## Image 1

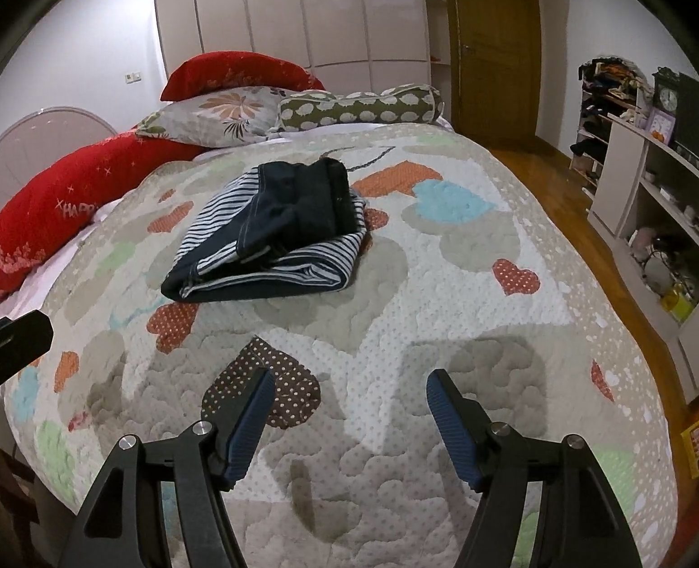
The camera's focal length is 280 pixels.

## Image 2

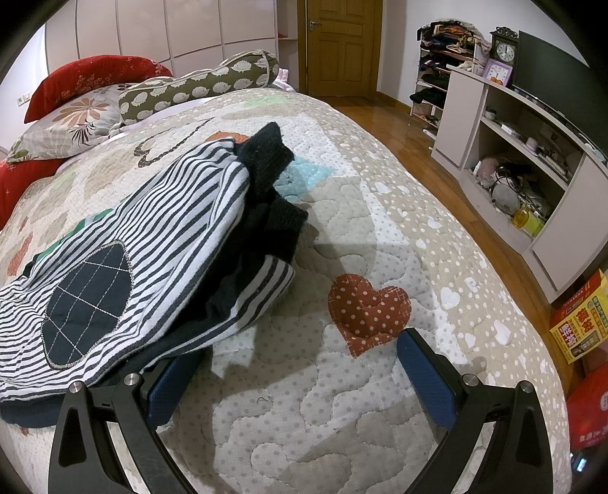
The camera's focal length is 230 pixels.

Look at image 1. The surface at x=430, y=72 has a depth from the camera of 154 cm.
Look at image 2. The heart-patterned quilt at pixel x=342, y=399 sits 8 cm from the camera.
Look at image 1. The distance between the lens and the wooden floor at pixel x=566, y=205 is 131 cm.
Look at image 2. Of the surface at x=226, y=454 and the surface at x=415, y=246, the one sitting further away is the surface at x=415, y=246.
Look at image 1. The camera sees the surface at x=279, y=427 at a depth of 14 cm.
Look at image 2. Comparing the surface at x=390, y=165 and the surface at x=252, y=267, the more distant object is the surface at x=390, y=165.
